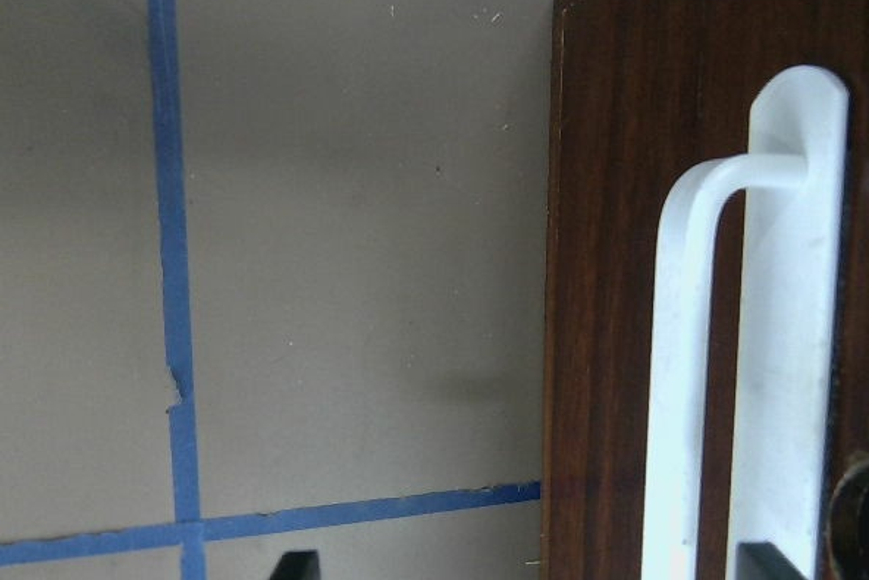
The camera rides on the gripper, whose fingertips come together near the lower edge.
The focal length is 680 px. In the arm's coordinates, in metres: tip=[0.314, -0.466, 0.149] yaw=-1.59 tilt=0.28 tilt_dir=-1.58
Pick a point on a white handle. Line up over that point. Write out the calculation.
White handle: at (790, 169)
Where the gripper would land: (406, 412)
Offset right in the image ~ 0.059 m
Offset up in the image ~ 0.090 m
Image right, in the arm's axes = (cos(yaw), sin(yaw)) = (cos(-1.59), sin(-1.59)) = (-0.019, -1.000)
Image up, in the arm's axes = (-sin(yaw), cos(yaw)) = (1.000, -0.019)
Move = offset right * image right + offset up * image up = 0.059 * (-0.019, -1.000) + 0.090 * (1.000, -0.019) = (0.089, -0.061) m
Target = tip + move = (0.314, -0.466) + (0.089, -0.061) = (0.403, -0.527) m
Distance to move = sqrt(0.089**2 + (-0.061)**2) = 0.108 m
Lined up before the move (within 0.02 m)? 0.108 >= 0.02, so no
